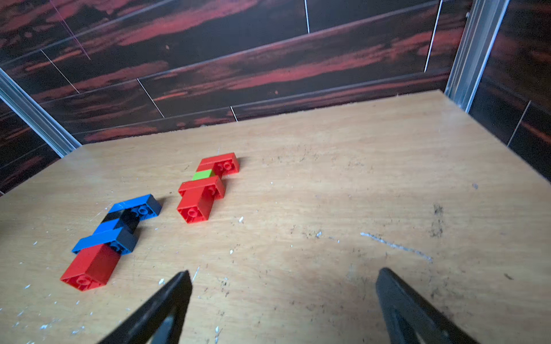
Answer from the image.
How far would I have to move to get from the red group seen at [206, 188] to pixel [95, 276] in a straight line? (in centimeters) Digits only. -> 15.9
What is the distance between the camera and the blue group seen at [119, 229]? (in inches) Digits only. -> 10.4
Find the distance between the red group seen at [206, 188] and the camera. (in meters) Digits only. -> 0.292
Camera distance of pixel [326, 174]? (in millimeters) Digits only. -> 296
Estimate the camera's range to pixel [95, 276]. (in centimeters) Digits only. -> 23.3
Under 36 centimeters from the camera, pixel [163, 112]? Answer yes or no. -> No.
